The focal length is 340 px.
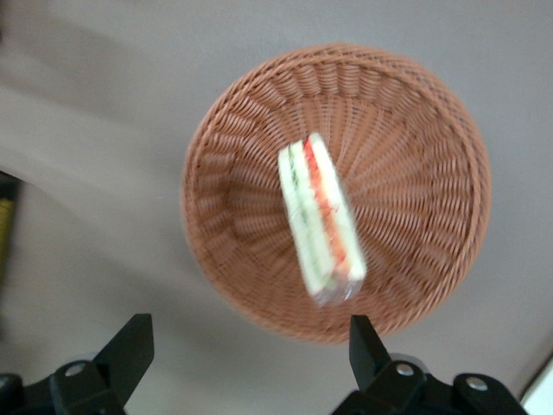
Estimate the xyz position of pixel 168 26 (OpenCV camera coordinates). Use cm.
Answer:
(-11.5, -19.3, 34.6)

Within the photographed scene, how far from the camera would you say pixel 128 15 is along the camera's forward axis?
34.8cm

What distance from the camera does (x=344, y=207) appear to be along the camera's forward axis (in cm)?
27.8

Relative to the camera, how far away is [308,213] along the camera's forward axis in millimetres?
283

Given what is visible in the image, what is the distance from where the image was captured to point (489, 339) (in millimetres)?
389

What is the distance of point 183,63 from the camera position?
13.90 inches

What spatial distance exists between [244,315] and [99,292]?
0.210m

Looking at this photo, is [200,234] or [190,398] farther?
[190,398]

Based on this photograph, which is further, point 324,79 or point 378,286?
point 378,286

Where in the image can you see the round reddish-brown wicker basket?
[415, 130]

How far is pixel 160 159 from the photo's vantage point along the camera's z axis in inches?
15.01

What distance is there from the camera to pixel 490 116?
0.333 metres

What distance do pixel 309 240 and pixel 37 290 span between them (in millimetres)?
393

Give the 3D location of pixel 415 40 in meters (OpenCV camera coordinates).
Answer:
(0.133, -0.167, 0.325)

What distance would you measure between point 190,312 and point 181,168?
7.19 inches

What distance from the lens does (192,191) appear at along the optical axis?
0.333 meters

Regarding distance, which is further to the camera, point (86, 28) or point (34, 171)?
point (34, 171)

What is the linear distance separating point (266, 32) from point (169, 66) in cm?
10.8
